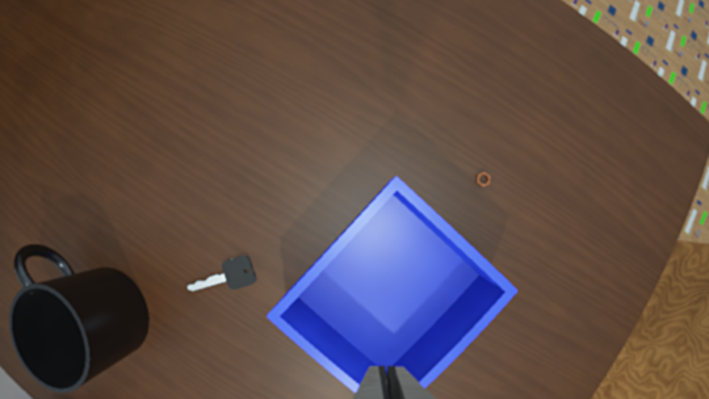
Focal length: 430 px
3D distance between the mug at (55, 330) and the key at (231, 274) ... 16.0 centimeters
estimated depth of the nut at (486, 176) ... 30.1 centimeters
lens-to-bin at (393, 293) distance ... 30.2 centimeters
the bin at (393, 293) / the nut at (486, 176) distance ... 10.9 centimeters
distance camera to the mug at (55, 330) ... 27.3 centimeters
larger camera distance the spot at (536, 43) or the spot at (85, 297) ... The spot at (536, 43)
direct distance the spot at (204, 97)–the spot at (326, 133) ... 10.0 centimeters
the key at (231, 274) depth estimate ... 30.4 centimeters
